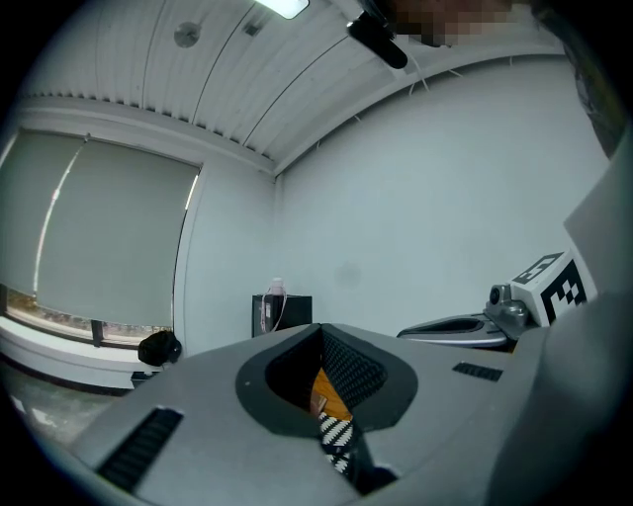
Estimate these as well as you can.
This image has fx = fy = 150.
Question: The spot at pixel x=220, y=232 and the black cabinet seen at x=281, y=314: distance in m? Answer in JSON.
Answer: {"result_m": 1.1}

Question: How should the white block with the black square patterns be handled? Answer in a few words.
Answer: Keep its patterns clean and uncovered.

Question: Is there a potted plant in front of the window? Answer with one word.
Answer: No

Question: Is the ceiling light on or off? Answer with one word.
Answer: On

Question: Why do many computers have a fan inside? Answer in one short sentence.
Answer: The fan moves air to keep the parts from overheating.

